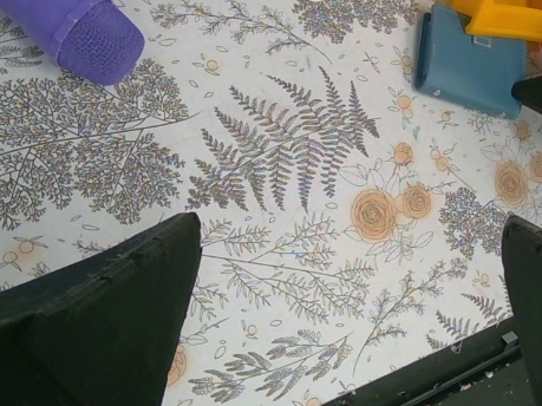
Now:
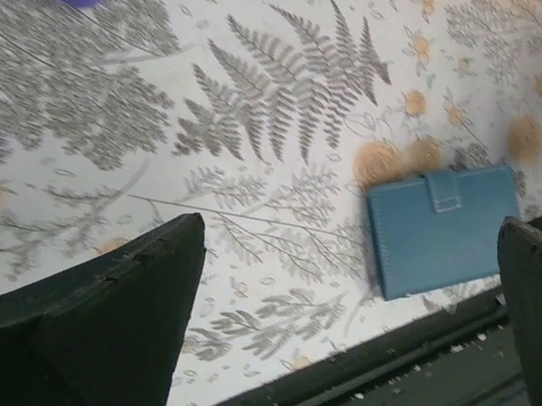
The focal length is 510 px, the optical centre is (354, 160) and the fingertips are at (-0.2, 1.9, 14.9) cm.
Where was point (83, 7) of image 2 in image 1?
[107, 85]
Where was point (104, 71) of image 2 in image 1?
[124, 138]
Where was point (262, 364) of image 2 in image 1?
[275, 404]
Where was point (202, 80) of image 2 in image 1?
[209, 142]
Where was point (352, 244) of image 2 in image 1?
[354, 286]
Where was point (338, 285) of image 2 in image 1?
[343, 325]
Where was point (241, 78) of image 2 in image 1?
[244, 138]
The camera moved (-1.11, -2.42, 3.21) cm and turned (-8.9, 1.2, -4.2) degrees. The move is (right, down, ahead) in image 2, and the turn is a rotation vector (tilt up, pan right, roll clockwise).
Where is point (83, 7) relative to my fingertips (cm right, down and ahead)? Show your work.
Match in image 1: (107, 85)
Lens distortion: small
With the camera's turn undone = (107, 85) rotated by (8.9, -1.2, 4.2) degrees = (93, -19)
Shift in y = -19 - 7 = -26 px
Pixels from centre = -19 - 160 = -179 px
Depth = (focal length * move down - pixels from centre * move ahead) / shift = (510 * (-2.42) - (-179) * 3.21) / (-26) = (-1234.2 - (-574.59)) / (-26) = -659.61 / (-26) = 25.4 cm
Right of the camera ~ -13.7 cm
Down from the camera ~ -7.7 cm
Offset = (right, down, depth) - fingertips = (-13.7, -7.7, 25.4) - (-0.2, 1.9, 14.9) = (-13.5, -9.6, 10.5) cm
Is that point where the fingertips would close? no
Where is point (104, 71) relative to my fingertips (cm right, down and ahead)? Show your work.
Match in image 1: (124, 138)
Lens distortion: small
With the camera's turn undone = (124, 138) rotated by (8.9, -1.2, 4.2) degrees = (111, 39)
Shift in y = 39 - 71 = -32 px
Pixels from centre = 39 - 160 = -121 px
Depth = (focal length * move down - pixels from centre * move ahead) / shift = (510 * (-2.42) - (-121) * 3.21) / (-32) = (-1234.2 - (-388.41)) / (-32) = -845.79 / (-32) = 26.4 cm
Right of the camera = (x - centre x) * depth / focal length = (104 - 354) * 26.4 / 510 = -12.9 cm
Down from the camera = (y - centre y) * depth / focal length = (71 - 160) * 26.4 / 510 = -4.6 cm
Offset = (right, down, depth) - fingertips = (-12.9, -4.6, 26.4) - (-0.2, 1.9, 14.9) = (-12.7, -6.5, 11.5) cm
Is that point where the fingertips would close? no
